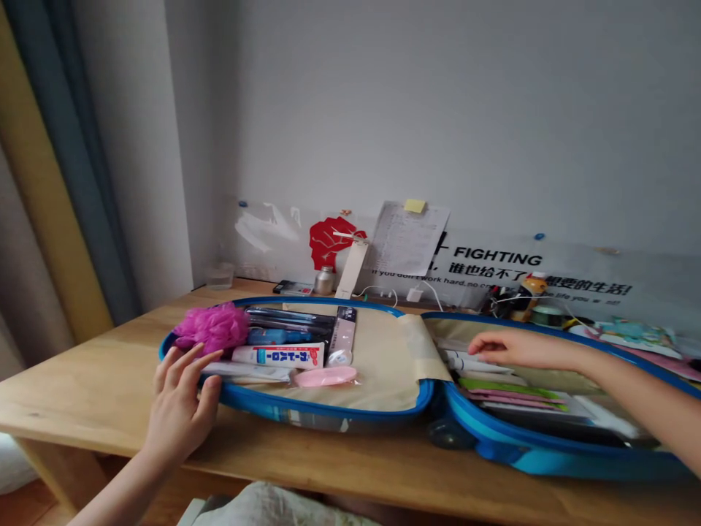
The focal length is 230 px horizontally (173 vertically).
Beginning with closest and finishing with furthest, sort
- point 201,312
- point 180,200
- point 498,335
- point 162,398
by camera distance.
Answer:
point 162,398 < point 498,335 < point 201,312 < point 180,200

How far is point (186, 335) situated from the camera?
0.357 metres

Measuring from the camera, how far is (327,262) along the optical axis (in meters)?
0.821

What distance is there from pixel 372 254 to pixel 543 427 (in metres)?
0.628

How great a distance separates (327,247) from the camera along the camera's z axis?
0.803 metres

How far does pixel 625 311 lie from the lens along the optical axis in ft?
2.728

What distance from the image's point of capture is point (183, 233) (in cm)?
62.7

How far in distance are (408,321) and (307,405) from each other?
27.7cm

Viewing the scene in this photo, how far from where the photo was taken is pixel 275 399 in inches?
10.38

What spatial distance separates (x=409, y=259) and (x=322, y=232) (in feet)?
1.054

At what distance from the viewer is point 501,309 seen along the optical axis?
31.18 inches

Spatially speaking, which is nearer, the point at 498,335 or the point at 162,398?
the point at 162,398

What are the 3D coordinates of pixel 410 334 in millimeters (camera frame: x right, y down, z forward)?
(112, 177, 430)

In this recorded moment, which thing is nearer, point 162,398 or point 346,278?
point 162,398

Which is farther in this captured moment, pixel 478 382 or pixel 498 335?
pixel 478 382

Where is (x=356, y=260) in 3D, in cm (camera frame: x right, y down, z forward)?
(2.0, -1.3, 76.8)

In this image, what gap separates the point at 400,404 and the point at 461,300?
0.664m

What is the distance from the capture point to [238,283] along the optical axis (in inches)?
32.12

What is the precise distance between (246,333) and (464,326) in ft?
1.594

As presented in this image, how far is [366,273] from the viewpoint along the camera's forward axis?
0.832m

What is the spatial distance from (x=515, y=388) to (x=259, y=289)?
0.724 metres

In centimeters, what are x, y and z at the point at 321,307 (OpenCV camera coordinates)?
(-7.0, 14.0, 53.8)

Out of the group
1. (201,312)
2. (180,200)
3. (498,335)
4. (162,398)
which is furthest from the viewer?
(180,200)
